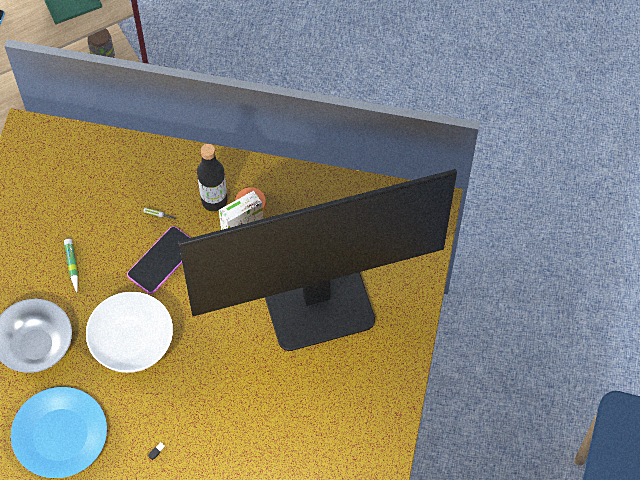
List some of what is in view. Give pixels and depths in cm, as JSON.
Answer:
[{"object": "phone", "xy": [158, 261], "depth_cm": 338.2}, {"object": "plate", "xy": [58, 432], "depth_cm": 320.7}]

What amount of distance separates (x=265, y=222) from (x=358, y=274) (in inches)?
20.38

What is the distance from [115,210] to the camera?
3.448 meters

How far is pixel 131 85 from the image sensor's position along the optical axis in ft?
11.547

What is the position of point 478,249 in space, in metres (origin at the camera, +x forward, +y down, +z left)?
(4.247, 0.027, -0.446)

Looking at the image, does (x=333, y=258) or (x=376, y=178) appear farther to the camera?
(x=376, y=178)

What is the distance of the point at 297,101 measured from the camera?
3432 mm

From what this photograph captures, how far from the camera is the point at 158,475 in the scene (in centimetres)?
317.0

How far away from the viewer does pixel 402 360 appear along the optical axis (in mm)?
3286

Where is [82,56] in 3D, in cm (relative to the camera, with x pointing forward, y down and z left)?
(346.6, -42.1, 54.5)

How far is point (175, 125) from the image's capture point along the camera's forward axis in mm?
3647

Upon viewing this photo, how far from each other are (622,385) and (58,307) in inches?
63.39

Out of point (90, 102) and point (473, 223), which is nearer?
point (90, 102)

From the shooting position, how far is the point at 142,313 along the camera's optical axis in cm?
331.4

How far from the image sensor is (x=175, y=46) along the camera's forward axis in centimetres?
454.9

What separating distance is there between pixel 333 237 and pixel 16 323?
0.763 meters

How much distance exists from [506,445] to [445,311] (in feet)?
1.356

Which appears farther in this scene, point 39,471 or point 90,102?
point 90,102
